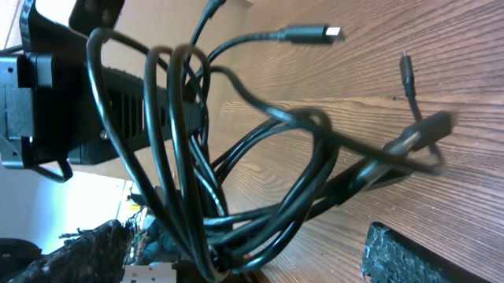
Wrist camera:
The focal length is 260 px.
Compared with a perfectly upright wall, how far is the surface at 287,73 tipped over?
90 deg
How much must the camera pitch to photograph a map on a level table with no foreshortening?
65 deg
